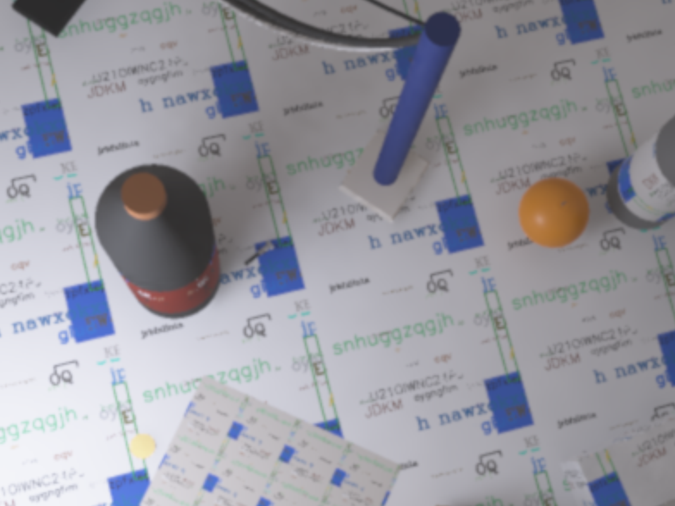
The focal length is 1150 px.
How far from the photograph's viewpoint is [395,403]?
3.658 ft

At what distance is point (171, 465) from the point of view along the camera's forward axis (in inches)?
42.89

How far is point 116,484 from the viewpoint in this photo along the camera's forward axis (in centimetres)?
108.3

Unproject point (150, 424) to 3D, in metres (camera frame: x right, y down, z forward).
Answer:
(-0.176, 0.162, 1.096)

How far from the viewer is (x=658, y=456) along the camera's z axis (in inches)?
41.51

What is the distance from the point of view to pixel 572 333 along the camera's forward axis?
1140mm

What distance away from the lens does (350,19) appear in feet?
3.907

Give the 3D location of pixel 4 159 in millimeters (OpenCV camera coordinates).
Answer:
(-320, -90, 1138)

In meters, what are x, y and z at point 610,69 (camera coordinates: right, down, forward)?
(0.286, -0.192, 1.200)

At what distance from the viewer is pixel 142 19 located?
3.857ft

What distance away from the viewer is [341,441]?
1.104m

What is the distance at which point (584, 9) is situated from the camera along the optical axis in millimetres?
1211
